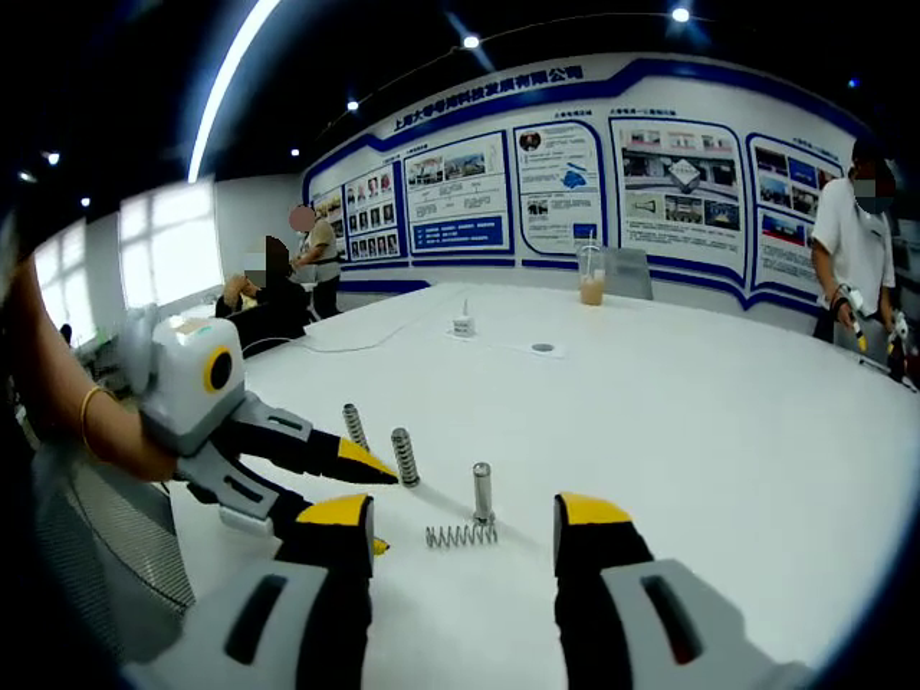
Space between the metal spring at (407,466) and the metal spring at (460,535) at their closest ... 5.4 cm
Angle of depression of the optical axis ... 20 degrees
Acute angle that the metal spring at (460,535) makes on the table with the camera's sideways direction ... 5 degrees
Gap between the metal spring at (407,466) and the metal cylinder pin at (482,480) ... 6.5 cm
